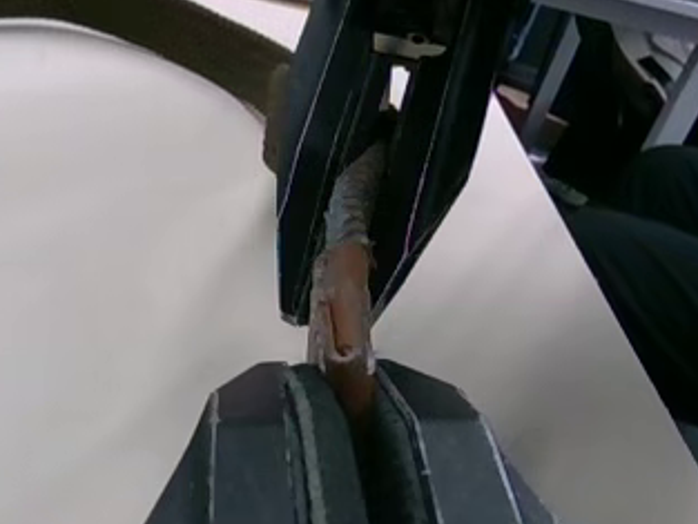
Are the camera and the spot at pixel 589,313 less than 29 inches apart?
Yes.

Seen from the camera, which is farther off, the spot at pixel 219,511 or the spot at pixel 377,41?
spot at pixel 377,41

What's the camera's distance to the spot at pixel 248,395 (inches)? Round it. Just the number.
3

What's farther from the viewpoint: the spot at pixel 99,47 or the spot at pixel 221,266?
spot at pixel 99,47

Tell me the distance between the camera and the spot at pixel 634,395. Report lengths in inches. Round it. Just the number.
12

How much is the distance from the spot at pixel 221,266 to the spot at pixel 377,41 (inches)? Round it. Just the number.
5

